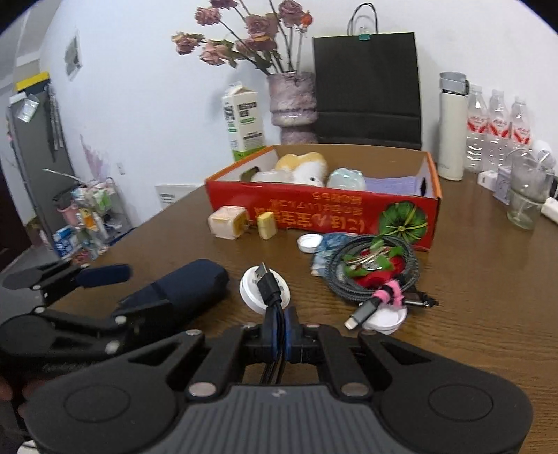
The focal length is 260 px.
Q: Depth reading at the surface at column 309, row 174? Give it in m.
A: 0.424 m
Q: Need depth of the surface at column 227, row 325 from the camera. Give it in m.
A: 0.236 m
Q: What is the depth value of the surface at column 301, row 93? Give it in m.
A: 0.560 m
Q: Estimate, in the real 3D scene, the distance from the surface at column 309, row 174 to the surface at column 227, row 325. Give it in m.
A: 0.292 m
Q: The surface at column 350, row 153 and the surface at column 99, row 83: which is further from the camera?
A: The surface at column 99, row 83
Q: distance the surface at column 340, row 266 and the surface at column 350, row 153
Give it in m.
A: 0.307 m
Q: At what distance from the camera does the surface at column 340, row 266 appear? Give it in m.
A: 0.255 m
